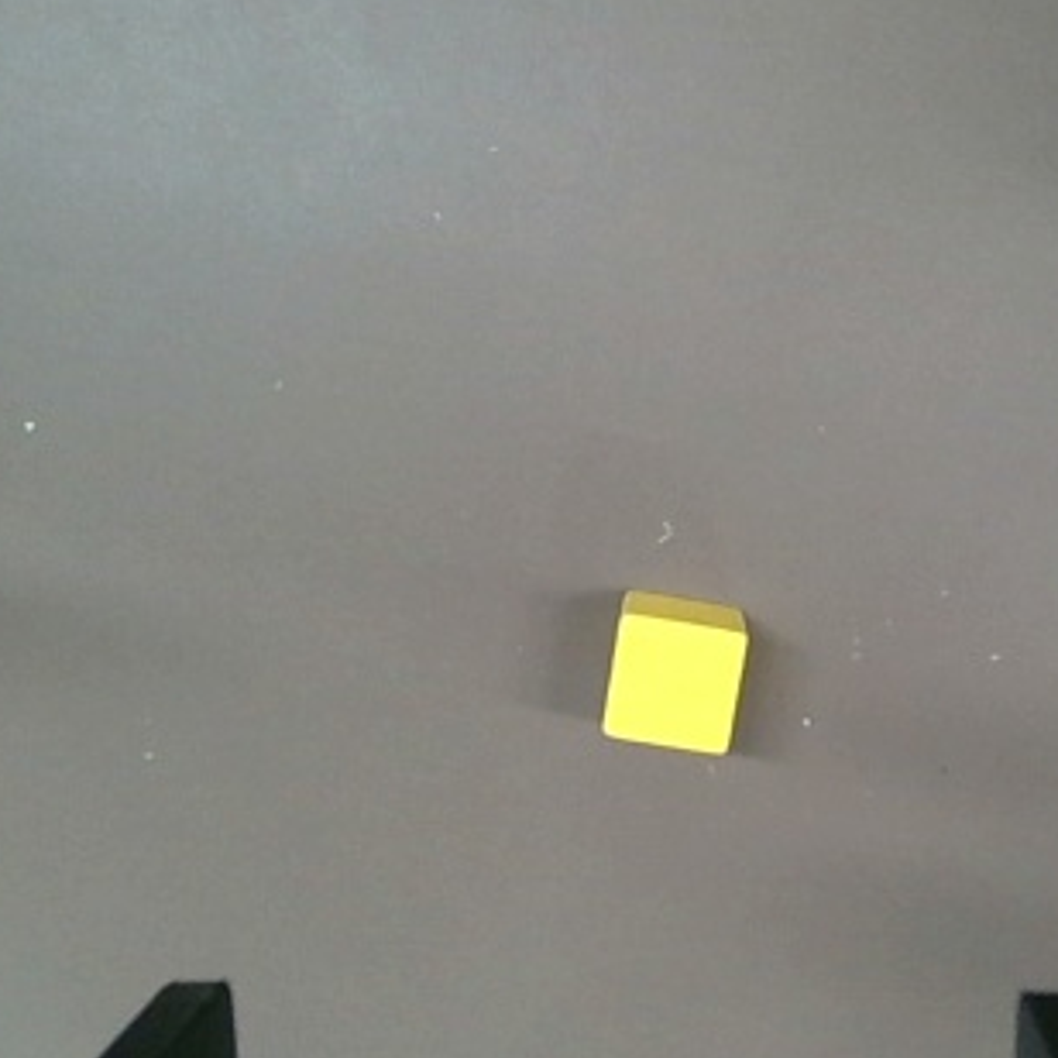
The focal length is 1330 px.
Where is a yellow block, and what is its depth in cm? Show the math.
Pixel: (685, 647)
Edges: (616, 663), (741, 684)
Size in pixels = √((741 - 616)² + (684 - 663)²) = 127 px
Actual size ≈ 4.8 cm
Depth = focal length × actual size / size in pixels = 1330 × 4.8 / 127 = 50.3 cm
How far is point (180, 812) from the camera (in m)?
0.572
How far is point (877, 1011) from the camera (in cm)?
58.4
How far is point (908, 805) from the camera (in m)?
0.570
